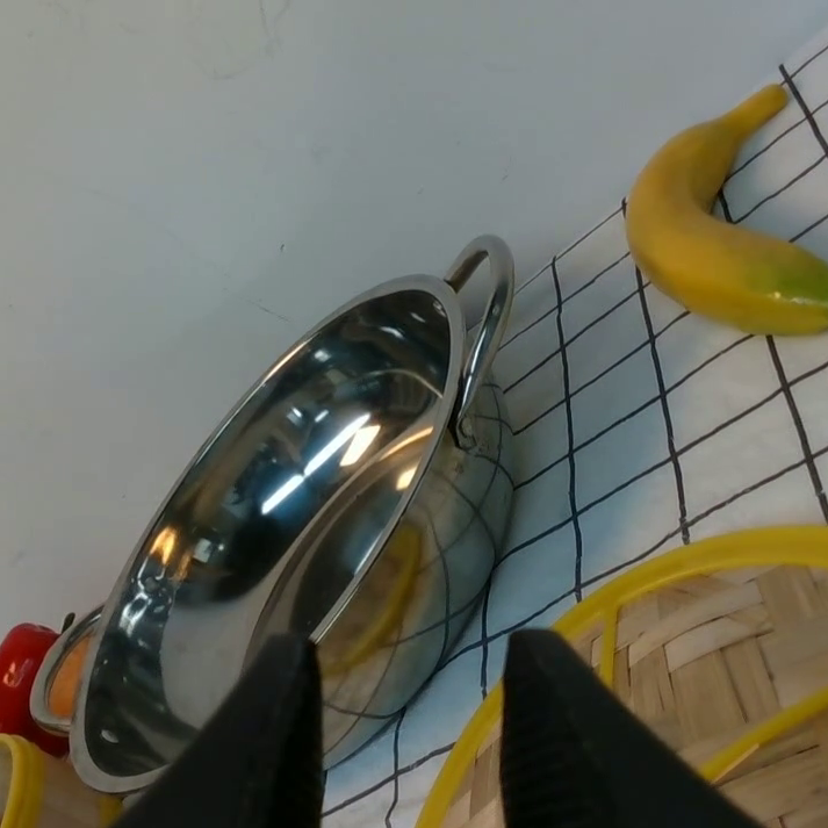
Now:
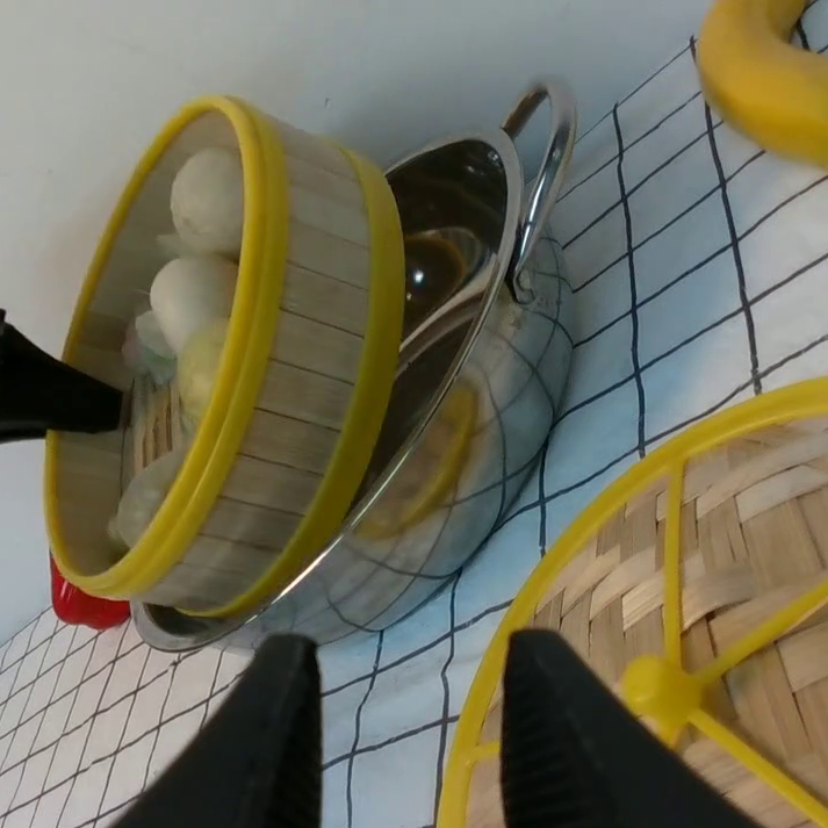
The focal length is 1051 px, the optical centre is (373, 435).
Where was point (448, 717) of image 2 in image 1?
out of view
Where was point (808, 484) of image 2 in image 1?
[731, 636]
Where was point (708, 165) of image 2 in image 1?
[639, 321]
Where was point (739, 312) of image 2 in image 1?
[667, 462]
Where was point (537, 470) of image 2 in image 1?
[479, 610]
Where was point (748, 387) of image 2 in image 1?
[677, 535]
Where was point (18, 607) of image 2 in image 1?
out of view
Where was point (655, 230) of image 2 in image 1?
[590, 379]
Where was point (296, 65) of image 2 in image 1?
[253, 214]
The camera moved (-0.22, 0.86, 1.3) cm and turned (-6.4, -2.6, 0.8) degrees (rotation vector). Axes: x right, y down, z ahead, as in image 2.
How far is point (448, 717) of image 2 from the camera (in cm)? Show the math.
Same point in image 1: out of view, so can't triangulate
Depth by eye ≈ 38.6 cm
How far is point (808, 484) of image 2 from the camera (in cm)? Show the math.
Same point in image 1: (731, 636)
Lens distortion: small
Corrected for the turn = (731, 636) rotated by (6.4, 2.6, -0.8) degrees = (781, 513)
Shift in y = 513 - 484 = 29 px
Pixels from centre = 513 - 435 = 78 px
Depth = (focal length · move down - pixels from centre · move ahead) / shift = (1051 · 0.86 - 78 · 1.3) / 29 = (903.86 - 101.4) / 29 = 802.46 / 29 = 27.7 cm
